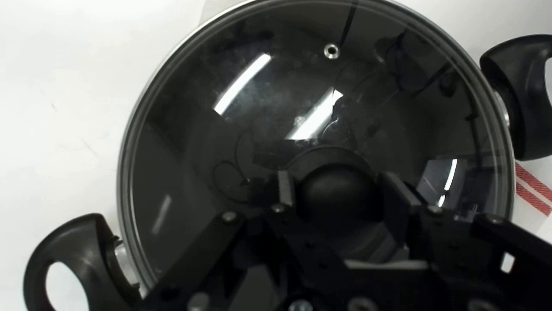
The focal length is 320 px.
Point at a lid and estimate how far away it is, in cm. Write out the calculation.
Position in the image: (302, 77)
Endpoints: (121, 160), (488, 88)
Size in pixels = √((488 - 121)² + (160 - 88)²) = 374 px
Physical size ≈ 23.8 cm
Distance from the camera = focal length × physical size / size in pixels = 320 × 23.8 / 374 = 20.4 cm
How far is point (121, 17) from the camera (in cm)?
30.7
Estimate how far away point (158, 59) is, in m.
0.31
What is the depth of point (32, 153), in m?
0.31
